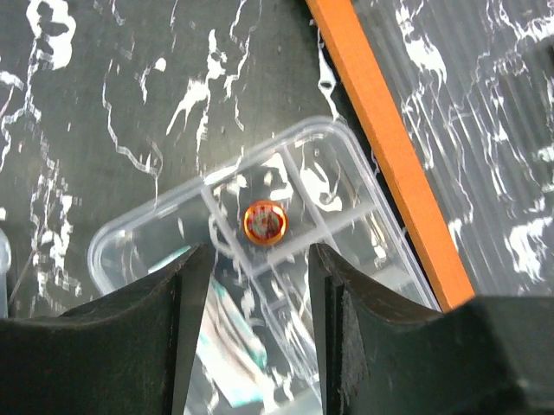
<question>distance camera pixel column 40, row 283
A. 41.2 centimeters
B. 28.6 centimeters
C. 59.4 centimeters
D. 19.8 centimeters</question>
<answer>D</answer>
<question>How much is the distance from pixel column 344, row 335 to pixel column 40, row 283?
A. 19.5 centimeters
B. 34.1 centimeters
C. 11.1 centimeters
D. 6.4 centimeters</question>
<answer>A</answer>
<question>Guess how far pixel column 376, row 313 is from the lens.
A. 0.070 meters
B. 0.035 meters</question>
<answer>A</answer>
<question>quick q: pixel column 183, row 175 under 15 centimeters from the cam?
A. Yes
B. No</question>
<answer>B</answer>
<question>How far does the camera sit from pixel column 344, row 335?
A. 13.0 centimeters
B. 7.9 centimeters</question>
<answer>B</answer>
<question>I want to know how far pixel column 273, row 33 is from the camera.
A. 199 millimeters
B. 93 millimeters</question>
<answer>A</answer>
